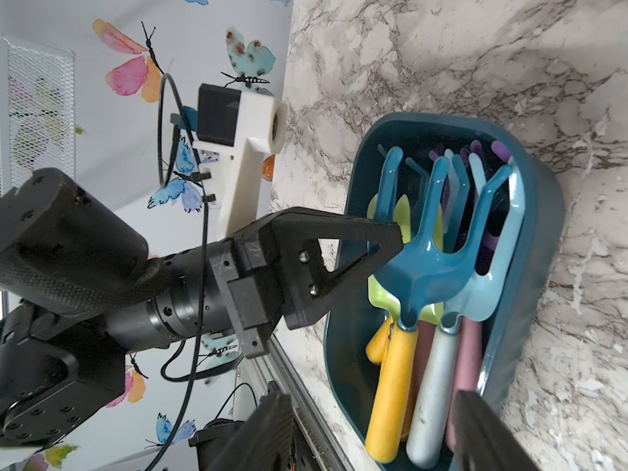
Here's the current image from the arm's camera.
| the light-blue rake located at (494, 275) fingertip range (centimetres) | 14 |
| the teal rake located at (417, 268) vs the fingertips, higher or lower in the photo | higher |
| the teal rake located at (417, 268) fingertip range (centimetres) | 12 |
